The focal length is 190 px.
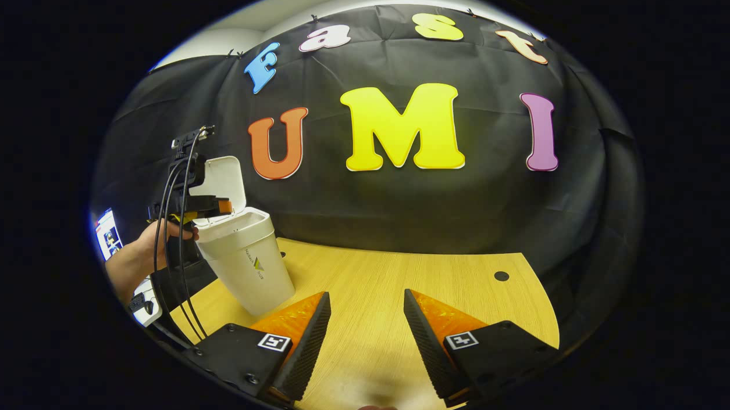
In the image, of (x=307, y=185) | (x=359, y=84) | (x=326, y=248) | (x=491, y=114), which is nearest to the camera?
(x=491, y=114)

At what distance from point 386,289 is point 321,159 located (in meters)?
0.520

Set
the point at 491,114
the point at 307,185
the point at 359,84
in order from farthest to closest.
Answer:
the point at 307,185 > the point at 359,84 > the point at 491,114

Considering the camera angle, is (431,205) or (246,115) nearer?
(431,205)

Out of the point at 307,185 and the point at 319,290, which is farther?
the point at 307,185

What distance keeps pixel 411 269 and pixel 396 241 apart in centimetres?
13.0

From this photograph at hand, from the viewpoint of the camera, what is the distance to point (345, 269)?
61.4cm

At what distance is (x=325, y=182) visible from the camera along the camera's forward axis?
0.629 meters

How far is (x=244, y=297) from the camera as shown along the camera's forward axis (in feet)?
1.161

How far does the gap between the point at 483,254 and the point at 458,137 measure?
49.8cm

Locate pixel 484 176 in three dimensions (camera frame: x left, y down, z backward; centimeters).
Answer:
(-35.4, -9.8, -46.9)

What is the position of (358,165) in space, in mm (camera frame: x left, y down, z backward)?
(22, -142, -575)

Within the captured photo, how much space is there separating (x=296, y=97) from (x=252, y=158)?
0.357m

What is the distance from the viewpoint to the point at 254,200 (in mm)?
769

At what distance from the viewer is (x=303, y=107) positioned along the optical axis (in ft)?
1.882

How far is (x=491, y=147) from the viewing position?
1.416 ft

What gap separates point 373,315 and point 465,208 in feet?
1.471

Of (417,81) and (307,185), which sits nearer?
(417,81)

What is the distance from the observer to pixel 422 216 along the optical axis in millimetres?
584

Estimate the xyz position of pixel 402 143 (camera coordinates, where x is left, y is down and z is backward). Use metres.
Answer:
(-0.110, -0.204, -0.512)

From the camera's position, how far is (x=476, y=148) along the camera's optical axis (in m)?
0.450

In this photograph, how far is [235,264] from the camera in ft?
1.112

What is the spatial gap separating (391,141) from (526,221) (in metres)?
0.567
